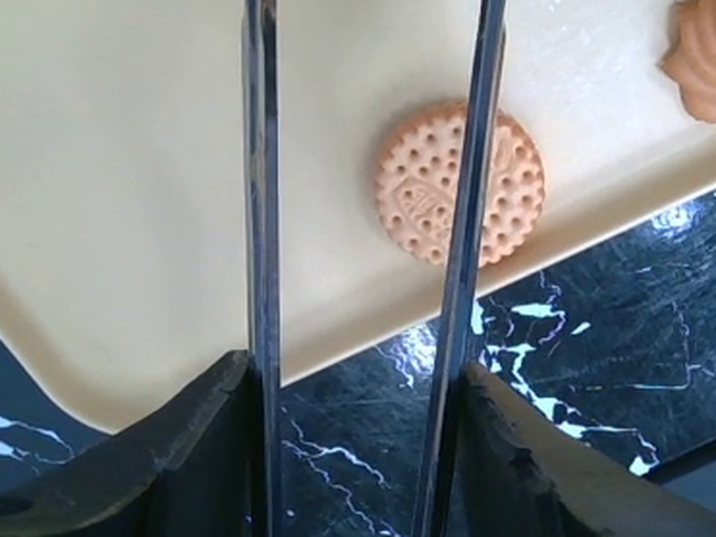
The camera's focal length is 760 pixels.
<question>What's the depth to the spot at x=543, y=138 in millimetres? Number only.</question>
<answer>214</answer>
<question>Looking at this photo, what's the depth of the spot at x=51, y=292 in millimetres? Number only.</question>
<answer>244</answer>
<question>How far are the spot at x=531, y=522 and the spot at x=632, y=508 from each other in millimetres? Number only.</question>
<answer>12</answer>
